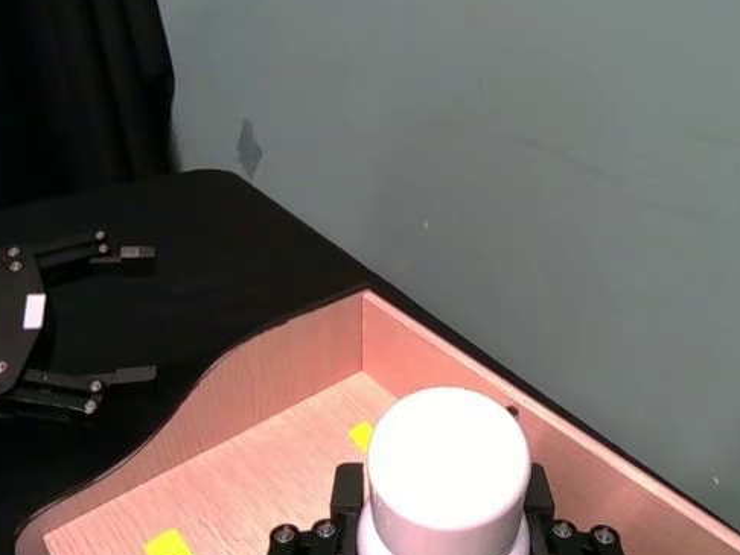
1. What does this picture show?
A black gripper holds a white, round-topped object over an open wooden box with yellow patches on its floor, while another black gripper is visible at the left on a black surface.
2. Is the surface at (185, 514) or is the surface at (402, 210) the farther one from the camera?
surface at (402, 210)
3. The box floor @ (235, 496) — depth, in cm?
27
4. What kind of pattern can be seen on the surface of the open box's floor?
Wood grain
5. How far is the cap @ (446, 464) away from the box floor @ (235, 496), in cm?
18
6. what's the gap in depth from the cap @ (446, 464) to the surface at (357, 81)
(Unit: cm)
42
